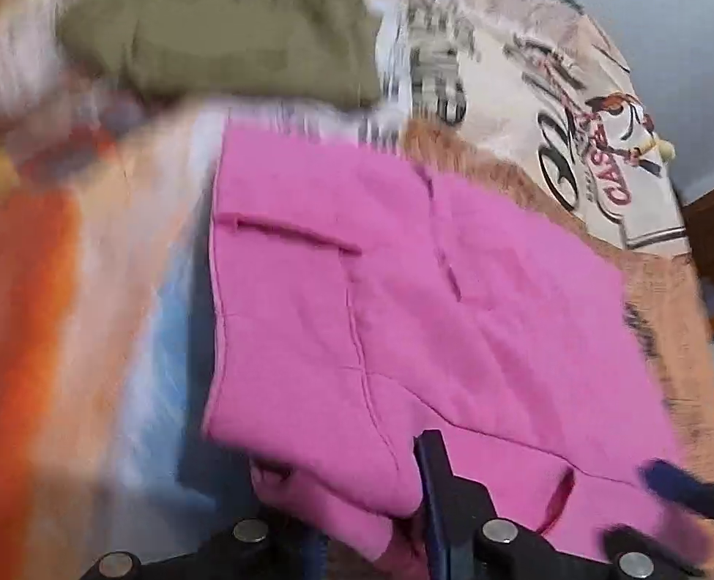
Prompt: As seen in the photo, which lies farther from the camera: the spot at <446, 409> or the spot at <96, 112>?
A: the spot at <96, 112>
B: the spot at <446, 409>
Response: A: the spot at <96, 112>

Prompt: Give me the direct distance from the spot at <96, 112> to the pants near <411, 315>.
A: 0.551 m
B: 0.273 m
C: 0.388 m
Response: B: 0.273 m

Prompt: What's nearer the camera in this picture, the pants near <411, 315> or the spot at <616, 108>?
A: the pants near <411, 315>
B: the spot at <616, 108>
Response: A: the pants near <411, 315>

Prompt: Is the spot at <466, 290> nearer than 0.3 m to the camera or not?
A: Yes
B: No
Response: A: Yes

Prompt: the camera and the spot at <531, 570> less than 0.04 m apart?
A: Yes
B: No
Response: B: No

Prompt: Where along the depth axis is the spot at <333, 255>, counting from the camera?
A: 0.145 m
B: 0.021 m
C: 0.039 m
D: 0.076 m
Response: A: 0.145 m

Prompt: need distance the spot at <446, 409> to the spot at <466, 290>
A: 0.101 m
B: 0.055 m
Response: B: 0.055 m

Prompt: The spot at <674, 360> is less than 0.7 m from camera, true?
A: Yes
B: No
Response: A: Yes

